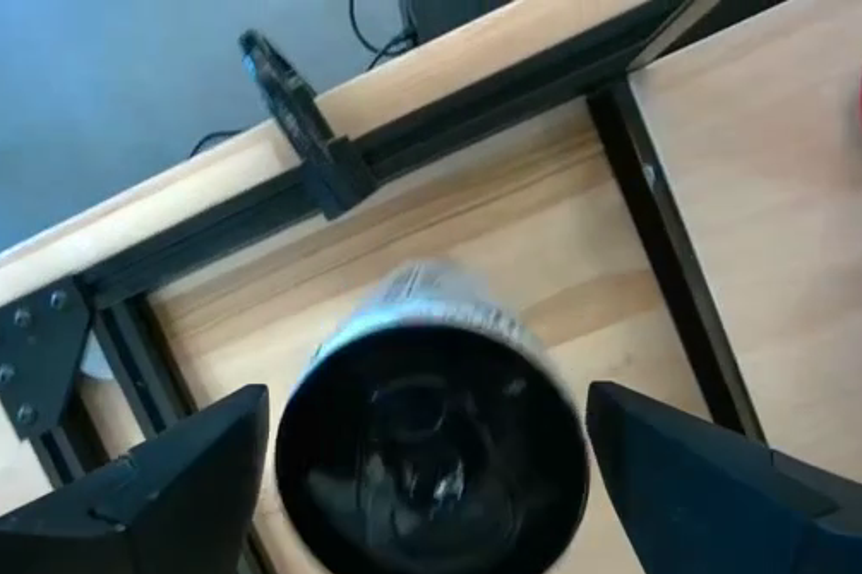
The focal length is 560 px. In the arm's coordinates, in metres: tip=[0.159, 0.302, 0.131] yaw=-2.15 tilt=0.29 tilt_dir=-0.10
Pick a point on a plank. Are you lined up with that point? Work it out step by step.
Plank: at (802, 215)
Going straight down, the gripper lands at: (449, 329)
Gap right in the image ≈ 0.137 m
Gap up in the image ≈ 0.047 m
Image right, in the arm's axes = (cos(yaw), sin(yaw)) = (cos(-2.15), sin(-2.15)) = (-0.547, -0.837)
Image up, in the arm's axes = (-sin(yaw), cos(yaw)) = (0.837, -0.547)
Move = gap right · image right + gap up · image up = 0.137 · (-0.547, -0.837) + 0.047 · (0.837, -0.547) = (-0.036, -0.140) m
Target = tip + move = (0.159, 0.302) + (-0.036, -0.140) = (0.123, 0.162) m
Length of the move = √((-0.036)² + (-0.140)²) = 0.145 m
Lined up (within 0.02 m)? 0.145 ≥ 0.02, so no
